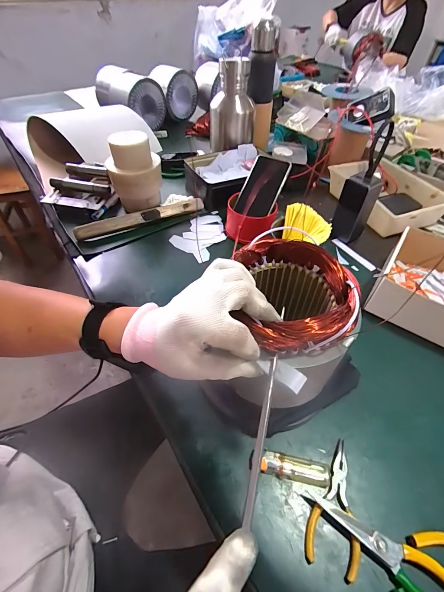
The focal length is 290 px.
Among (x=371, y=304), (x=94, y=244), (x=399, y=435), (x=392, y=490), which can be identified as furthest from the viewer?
(x=94, y=244)

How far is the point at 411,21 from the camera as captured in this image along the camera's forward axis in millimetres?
1493

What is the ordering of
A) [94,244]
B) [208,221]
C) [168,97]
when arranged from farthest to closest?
[168,97], [208,221], [94,244]

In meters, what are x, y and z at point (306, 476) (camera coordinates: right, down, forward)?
(0.095, 0.202, 0.324)

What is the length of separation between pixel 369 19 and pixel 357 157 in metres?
1.456

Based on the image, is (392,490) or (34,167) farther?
(34,167)

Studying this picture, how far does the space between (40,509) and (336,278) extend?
388 mm

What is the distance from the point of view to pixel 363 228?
63.8 cm

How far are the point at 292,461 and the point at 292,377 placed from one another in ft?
0.475

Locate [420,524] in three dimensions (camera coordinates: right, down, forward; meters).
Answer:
(0.207, 0.238, 0.303)

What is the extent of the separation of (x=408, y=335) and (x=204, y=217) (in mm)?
466

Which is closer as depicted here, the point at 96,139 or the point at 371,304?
the point at 371,304

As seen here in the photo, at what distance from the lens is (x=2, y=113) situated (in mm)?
1315

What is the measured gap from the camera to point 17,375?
48.67 inches

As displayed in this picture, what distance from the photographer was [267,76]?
31.17 inches

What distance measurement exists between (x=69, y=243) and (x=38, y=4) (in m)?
1.565

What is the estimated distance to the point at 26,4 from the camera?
1317 millimetres

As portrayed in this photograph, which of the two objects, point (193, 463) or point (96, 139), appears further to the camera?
point (96, 139)

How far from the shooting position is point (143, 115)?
3.268ft

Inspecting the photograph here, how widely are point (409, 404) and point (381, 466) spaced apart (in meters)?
0.098

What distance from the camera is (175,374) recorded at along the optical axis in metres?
0.272

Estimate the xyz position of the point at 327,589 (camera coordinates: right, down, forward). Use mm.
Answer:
(97, 272, 269)

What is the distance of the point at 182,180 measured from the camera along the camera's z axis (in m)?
0.807
